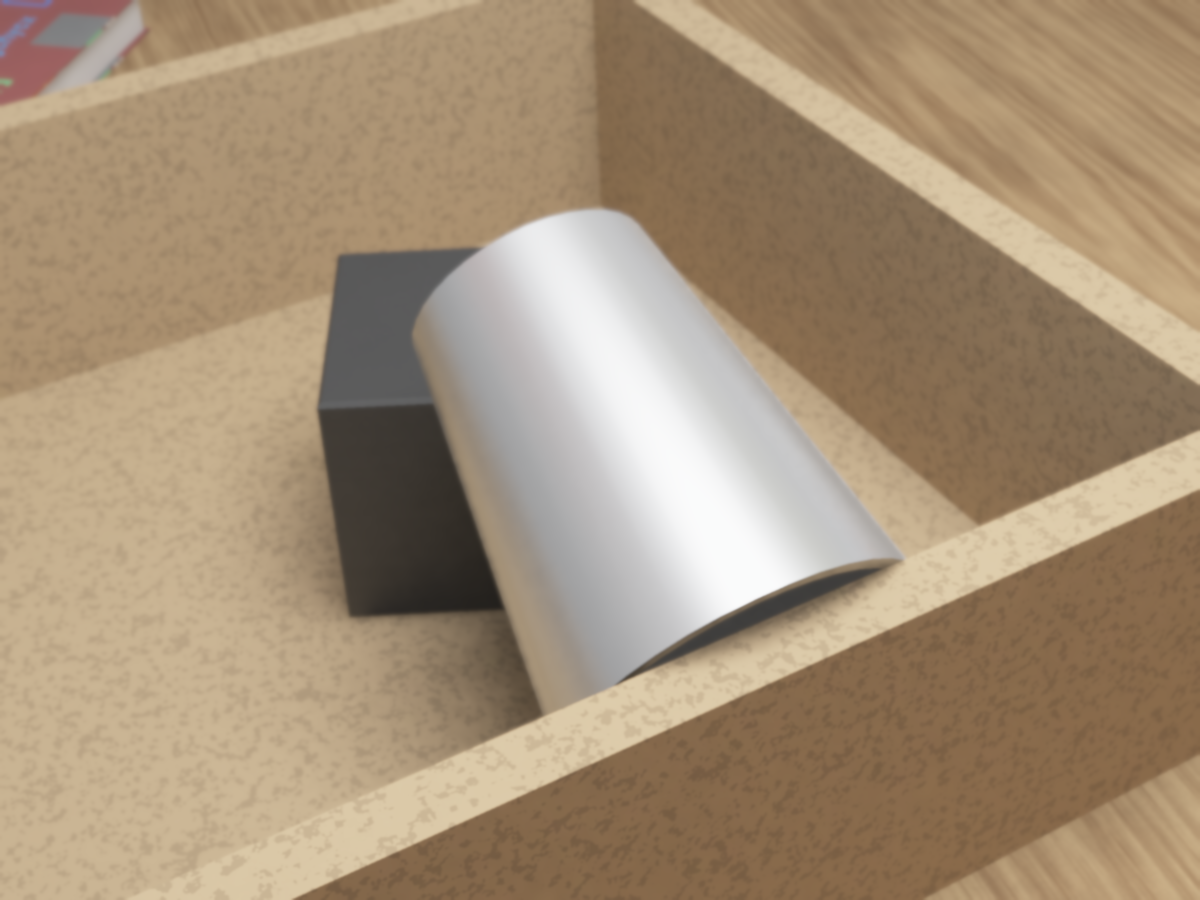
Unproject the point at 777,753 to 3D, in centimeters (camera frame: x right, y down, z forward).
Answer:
(2.8, 4.8, 30.0)

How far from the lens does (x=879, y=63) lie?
621mm

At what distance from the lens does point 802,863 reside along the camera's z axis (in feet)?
1.053

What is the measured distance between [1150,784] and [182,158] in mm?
274

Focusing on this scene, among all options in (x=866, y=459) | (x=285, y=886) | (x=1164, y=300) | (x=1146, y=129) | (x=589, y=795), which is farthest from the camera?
(x=1146, y=129)

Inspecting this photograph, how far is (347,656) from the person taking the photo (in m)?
0.401

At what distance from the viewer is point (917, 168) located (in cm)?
41.4

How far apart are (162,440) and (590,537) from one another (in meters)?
0.195

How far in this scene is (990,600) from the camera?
308 mm

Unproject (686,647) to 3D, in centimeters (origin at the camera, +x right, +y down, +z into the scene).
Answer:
(1.6, 3.7, 35.3)

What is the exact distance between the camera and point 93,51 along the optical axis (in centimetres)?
62.6

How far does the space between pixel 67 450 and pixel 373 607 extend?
104mm

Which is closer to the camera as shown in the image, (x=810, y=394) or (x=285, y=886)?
(x=285, y=886)

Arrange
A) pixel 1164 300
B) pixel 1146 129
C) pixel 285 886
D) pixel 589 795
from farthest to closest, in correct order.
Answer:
pixel 1146 129, pixel 1164 300, pixel 589 795, pixel 285 886

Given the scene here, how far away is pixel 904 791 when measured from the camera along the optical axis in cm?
32.6

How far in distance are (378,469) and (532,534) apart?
0.083 meters

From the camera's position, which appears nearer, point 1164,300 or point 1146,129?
point 1164,300

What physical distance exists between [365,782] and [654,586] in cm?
10.6

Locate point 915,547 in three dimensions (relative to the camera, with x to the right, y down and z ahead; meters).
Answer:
(0.071, 0.022, 0.423)

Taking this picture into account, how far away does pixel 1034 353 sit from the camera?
0.388m

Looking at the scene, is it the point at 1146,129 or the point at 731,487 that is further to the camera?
the point at 1146,129

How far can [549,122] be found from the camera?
0.523 meters

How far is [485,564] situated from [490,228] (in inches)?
6.16
